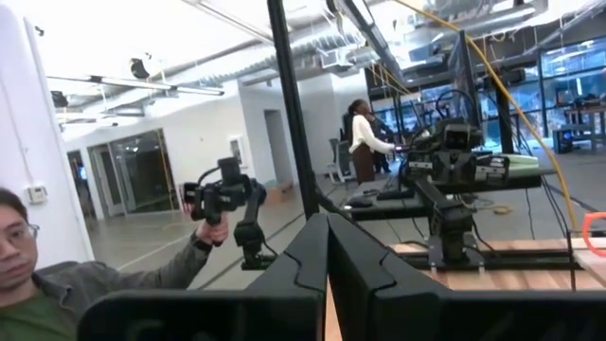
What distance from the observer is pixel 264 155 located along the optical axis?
5.606 m

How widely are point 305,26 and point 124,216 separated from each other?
433.7 cm

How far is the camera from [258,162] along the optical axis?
550.4 centimetres

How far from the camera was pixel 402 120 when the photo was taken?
16.457 ft

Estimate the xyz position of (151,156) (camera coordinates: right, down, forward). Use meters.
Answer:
(-2.585, -0.264, 5.334)

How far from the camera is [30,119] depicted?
211.0cm

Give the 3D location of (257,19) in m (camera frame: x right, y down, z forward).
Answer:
(-0.518, -1.804, 3.631)

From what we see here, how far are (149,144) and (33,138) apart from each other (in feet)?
10.839

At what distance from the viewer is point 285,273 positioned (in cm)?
6.5

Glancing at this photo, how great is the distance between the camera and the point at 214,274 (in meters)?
3.154

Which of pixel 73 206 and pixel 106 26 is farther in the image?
pixel 106 26

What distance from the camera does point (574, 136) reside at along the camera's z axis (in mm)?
4415

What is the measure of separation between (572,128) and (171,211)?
641.2 cm

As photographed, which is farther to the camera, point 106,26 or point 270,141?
point 270,141

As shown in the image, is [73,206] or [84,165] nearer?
[73,206]

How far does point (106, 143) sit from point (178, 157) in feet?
3.933

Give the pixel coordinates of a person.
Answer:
(38, 276)

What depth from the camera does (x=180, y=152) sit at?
17.674ft
